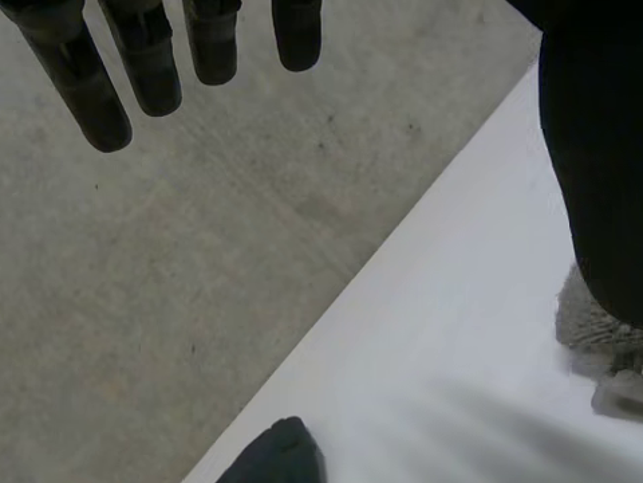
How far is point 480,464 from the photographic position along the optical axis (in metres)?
0.29

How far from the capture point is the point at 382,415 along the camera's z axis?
399 millimetres

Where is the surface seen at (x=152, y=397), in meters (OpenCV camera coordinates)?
(-0.211, 0.194, 0.642)

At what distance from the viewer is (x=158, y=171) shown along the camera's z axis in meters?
0.65

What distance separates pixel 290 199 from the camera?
696 millimetres

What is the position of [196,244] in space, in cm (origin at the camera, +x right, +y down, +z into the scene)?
(-15.8, 0.5, 66.0)

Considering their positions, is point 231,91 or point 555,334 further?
point 231,91

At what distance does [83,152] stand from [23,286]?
172mm

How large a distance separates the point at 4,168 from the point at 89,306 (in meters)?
0.18

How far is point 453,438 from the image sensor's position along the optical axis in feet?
1.05

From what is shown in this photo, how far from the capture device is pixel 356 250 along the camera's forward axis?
2.374 ft

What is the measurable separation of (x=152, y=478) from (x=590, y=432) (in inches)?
21.98

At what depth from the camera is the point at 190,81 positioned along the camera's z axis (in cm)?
66.0

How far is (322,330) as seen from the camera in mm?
655

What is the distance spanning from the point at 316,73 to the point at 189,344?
0.39 m

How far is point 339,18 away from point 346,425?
21.16 inches

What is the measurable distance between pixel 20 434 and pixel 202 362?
22.3 centimetres

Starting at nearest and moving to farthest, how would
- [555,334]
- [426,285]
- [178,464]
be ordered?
[555,334], [426,285], [178,464]

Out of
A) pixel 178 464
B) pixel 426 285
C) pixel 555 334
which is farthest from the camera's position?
pixel 178 464

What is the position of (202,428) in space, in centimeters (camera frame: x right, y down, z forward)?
(-15.2, 23.9, 66.0)

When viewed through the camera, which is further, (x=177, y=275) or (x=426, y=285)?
(x=177, y=275)

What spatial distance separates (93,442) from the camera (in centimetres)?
62.1
